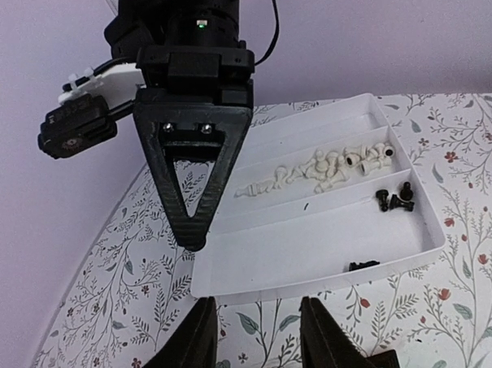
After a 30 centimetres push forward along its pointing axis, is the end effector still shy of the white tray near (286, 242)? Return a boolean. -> false
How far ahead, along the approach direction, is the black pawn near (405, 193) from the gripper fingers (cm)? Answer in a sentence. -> Ignoring sideways offset, the black pawn near (405, 193) is ahead of the fingertips along the approach axis by 18.4 centimetres.
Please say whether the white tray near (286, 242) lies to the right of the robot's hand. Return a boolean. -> true
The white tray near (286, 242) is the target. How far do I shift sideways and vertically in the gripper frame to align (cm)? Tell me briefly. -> Move the gripper 3.2 centimetres right and 12.6 centimetres down.
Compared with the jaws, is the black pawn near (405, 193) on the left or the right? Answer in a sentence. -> Aligning the TCP with the black pawn near (405, 193) requires a shift to the right.
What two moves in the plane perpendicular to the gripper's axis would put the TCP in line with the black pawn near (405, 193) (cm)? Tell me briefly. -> It's 16.7 centimetres right and 6.1 centimetres down.
